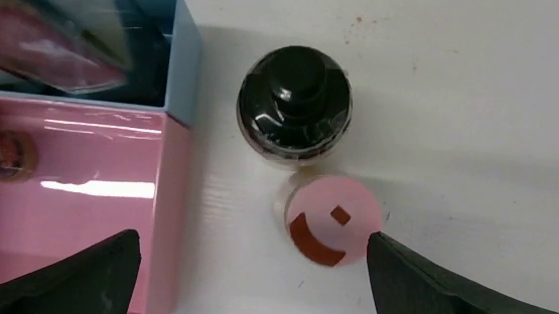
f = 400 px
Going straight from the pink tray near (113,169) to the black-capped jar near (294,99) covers 188 mm.
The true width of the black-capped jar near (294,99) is 59 mm.
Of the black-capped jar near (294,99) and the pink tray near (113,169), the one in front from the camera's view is the black-capped jar.
